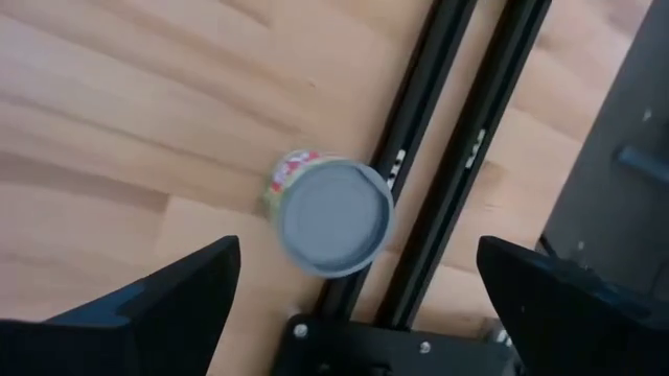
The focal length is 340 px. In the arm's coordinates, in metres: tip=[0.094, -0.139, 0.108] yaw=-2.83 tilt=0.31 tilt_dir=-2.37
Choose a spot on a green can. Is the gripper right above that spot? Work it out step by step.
Green can: pixel (333, 213)
Spot straight below the gripper: (312, 192)
Offset right in the image: about 0.012 m
Offset up in the image: about -0.013 m
Image right, in the arm's axes = (cos(yaw), sin(yaw)) = (cos(-2.83), sin(-2.83)) = (-0.952, -0.307)
Image up, in the arm's axes = (-sin(yaw), cos(yaw)) = (0.307, -0.952)
Move = offset right * image right + offset up * image up = 0.012 * (-0.952, -0.307) + (-0.013) * (0.307, -0.952) = (-0.015, 0.009) m
New position = tip + move = (0.094, -0.139) + (-0.015, 0.009) = (0.079, -0.130) m
Distance to move = sqrt((-0.015)^2 + 0.009^2) = 0.017 m
Lined up (within 0.02 m)? 0.017 < 0.02, so yes
